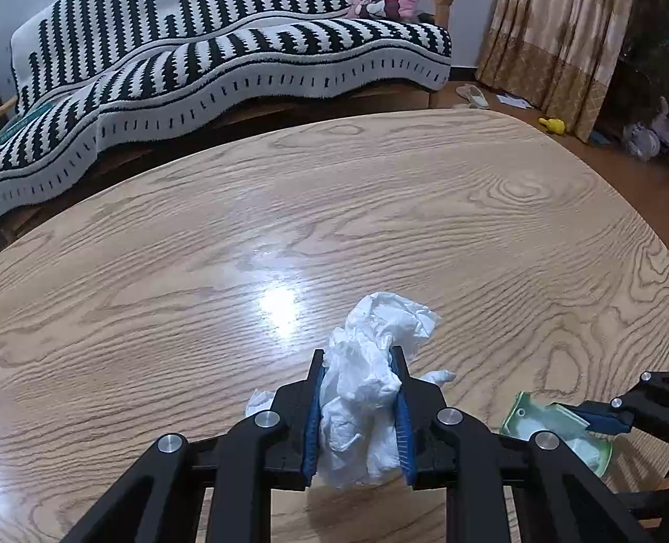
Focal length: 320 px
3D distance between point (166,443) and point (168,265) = 21.7 centimetres
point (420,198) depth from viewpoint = 29.5 centimetres
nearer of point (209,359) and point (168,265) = point (209,359)
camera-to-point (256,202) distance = 29.6 centimetres
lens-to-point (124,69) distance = 69.2 centimetres
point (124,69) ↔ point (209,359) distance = 102.5 centimetres
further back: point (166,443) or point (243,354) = point (243,354)
